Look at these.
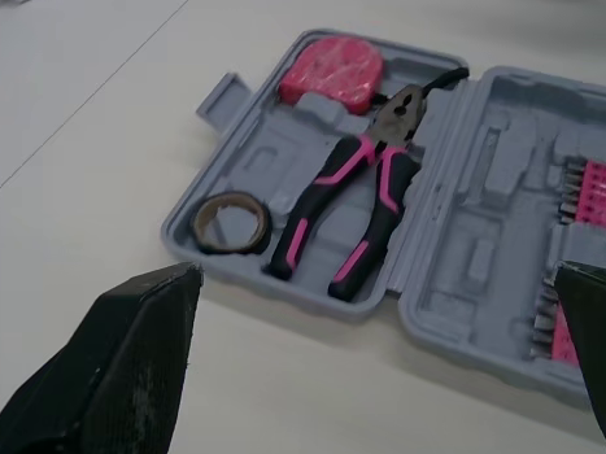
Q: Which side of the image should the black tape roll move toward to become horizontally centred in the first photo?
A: Right
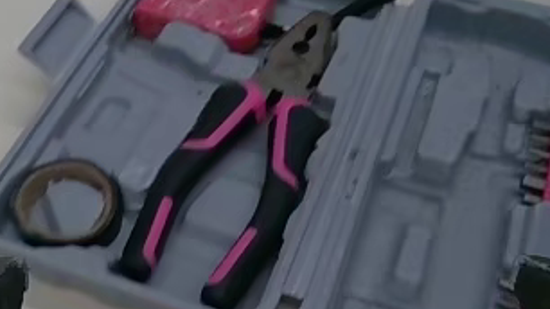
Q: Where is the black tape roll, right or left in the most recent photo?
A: Left
